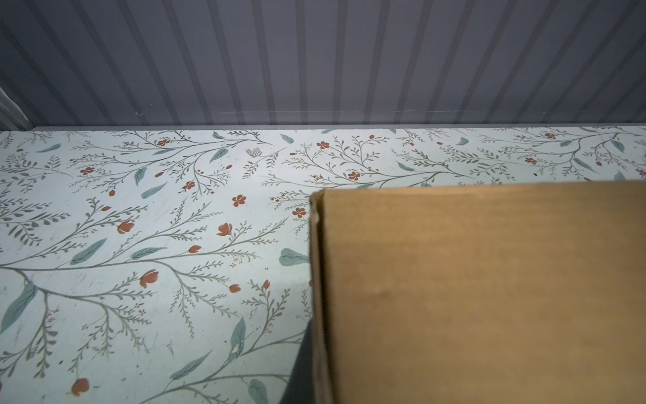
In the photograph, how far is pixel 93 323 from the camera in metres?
0.182

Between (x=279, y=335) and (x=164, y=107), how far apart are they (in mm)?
399

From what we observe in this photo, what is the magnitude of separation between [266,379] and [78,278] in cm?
19.5

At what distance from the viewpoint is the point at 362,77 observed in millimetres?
361

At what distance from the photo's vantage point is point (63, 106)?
1.233 feet

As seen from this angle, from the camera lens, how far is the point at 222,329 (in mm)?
181

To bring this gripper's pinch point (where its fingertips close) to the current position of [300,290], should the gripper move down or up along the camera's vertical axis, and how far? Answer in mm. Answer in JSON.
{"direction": "down", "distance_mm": 24}

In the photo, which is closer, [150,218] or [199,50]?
[150,218]

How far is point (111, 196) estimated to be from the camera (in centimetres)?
26.9

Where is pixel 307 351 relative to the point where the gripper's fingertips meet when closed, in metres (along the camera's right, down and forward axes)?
(-0.005, -0.004, -0.020)

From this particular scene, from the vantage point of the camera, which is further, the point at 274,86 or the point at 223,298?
the point at 274,86

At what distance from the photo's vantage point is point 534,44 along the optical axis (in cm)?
33.4

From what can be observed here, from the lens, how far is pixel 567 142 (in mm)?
353

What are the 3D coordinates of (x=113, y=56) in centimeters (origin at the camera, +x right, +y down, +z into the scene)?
(-30.6, -19.8, 32.9)

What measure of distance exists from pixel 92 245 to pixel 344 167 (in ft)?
0.936

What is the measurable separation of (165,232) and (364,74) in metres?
0.339

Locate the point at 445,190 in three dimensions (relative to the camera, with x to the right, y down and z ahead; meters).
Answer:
(0.035, -0.003, 0.064)

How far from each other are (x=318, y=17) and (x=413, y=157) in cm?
22.1

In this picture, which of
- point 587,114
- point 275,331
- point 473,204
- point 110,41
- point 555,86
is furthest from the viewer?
point 587,114

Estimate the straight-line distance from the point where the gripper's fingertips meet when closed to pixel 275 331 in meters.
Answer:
0.104

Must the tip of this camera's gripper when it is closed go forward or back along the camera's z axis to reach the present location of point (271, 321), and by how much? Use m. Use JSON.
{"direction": "forward", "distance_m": 0.089}

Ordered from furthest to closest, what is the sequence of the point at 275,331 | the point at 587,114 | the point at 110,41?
the point at 587,114 → the point at 110,41 → the point at 275,331

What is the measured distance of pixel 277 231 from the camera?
241 millimetres

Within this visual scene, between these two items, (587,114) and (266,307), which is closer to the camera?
(266,307)

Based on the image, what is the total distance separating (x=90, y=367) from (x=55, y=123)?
447 millimetres

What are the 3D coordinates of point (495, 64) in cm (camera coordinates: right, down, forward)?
(26.8, -20.0, 35.1)

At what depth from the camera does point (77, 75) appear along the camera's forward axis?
34.5 cm
